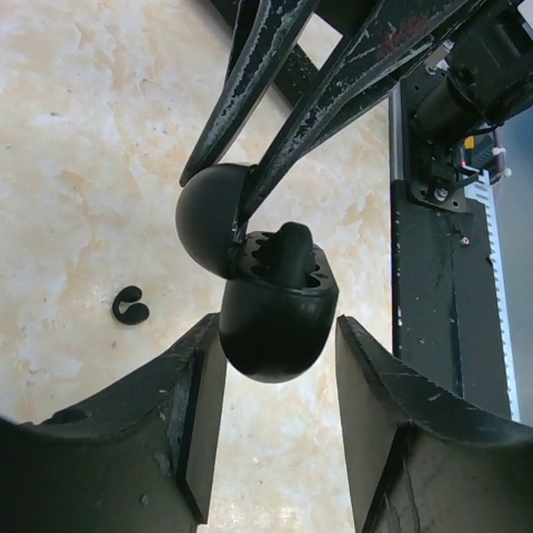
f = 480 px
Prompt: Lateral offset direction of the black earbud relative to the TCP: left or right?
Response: left

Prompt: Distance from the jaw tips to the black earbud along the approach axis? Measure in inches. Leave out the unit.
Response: 4

